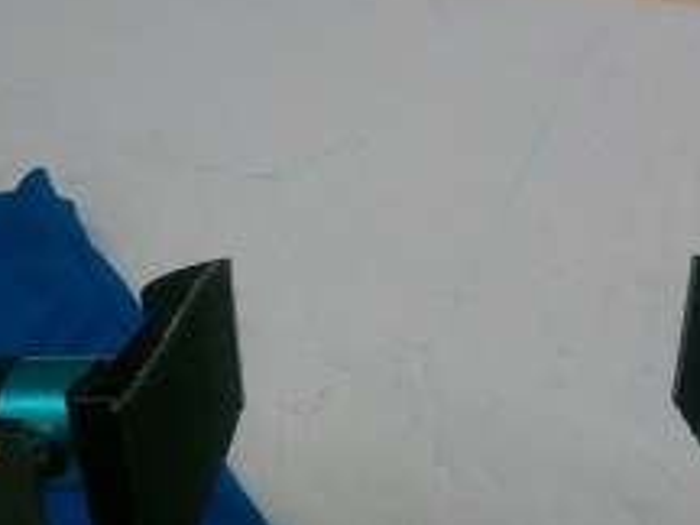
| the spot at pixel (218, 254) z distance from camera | 24.0 cm. |
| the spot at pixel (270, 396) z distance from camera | 19.4 cm. |
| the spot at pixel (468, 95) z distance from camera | 30.0 cm. |
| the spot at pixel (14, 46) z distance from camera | 37.0 cm. |
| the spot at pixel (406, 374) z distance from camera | 19.6 cm. |
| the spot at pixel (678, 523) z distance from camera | 15.6 cm. |
